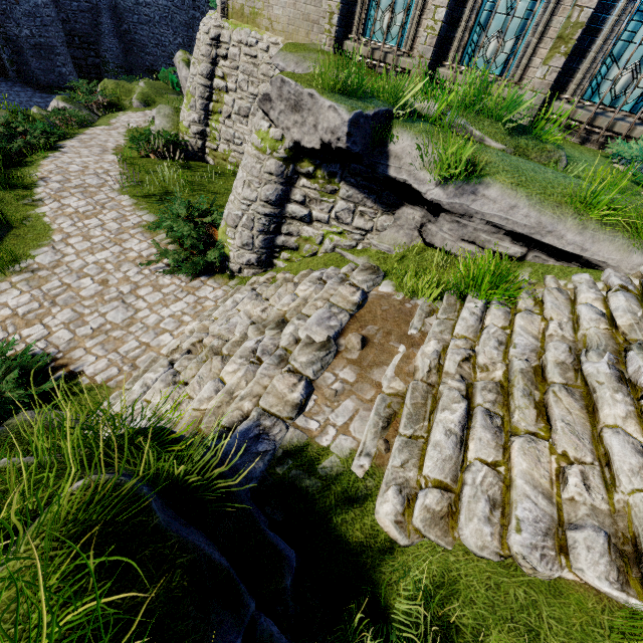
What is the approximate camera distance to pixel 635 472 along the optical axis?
2578 millimetres

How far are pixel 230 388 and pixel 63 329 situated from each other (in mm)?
4482

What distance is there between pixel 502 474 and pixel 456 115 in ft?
19.2

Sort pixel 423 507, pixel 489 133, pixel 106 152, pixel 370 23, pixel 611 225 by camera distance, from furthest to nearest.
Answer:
1. pixel 106 152
2. pixel 370 23
3. pixel 489 133
4. pixel 611 225
5. pixel 423 507

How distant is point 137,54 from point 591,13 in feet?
128

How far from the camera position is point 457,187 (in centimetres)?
543

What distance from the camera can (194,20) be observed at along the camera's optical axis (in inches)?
1142

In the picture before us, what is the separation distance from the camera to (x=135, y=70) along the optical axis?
105 feet

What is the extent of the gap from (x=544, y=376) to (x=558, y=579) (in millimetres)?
1985

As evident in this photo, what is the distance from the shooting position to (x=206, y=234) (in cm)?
838

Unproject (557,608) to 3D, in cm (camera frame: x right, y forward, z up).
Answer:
(164, 223, -199)

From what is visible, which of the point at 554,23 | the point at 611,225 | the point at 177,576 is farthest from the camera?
the point at 554,23

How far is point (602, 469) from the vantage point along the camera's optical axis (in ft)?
9.09

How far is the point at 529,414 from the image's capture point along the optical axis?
3.24 meters

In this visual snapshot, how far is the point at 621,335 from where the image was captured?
12.6 ft

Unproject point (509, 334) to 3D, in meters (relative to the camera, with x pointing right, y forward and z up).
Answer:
(2.64, 4.51, -0.18)

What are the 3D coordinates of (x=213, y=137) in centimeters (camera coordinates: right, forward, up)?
(-434, 1291, 740)

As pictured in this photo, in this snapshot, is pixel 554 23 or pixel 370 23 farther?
pixel 370 23

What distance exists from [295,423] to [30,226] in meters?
9.38

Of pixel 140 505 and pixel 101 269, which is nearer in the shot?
pixel 140 505

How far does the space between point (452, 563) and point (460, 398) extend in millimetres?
1572

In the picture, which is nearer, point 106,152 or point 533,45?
point 533,45

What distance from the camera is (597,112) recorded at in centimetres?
745
